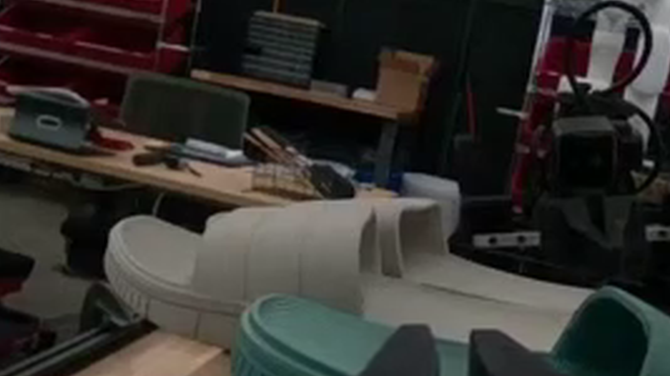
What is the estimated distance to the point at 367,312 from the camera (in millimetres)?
373

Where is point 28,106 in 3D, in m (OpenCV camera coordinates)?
(-0.929, -0.245, 2.538)

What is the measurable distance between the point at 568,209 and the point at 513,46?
4.53 m

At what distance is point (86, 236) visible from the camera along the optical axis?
3.10 metres

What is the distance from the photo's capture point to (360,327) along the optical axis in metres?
0.32

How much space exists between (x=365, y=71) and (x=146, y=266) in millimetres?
4919

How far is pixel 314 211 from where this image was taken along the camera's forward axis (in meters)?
0.39

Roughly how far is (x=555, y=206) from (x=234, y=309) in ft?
0.99

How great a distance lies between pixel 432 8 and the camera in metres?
5.13

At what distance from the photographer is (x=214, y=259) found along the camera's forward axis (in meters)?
0.36

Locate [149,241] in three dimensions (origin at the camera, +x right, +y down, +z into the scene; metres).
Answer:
(-0.089, 0.026, 0.395)

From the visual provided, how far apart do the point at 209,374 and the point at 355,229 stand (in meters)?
0.40

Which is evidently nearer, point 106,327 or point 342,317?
point 342,317

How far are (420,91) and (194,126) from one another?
1849mm

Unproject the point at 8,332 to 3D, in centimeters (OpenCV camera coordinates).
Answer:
(-121.0, 54.0, 305.5)

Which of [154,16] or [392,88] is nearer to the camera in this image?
[392,88]

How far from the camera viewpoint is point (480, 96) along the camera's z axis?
493.8 centimetres

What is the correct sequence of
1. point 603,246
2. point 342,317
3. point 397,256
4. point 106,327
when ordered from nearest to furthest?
point 342,317 → point 397,256 → point 603,246 → point 106,327

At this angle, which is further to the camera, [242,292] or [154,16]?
[154,16]

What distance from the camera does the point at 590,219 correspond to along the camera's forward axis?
1.790 feet

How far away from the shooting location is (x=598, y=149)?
58.4 cm

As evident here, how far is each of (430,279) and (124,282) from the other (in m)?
0.17

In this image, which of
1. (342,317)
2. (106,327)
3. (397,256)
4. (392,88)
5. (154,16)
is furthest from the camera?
(154,16)
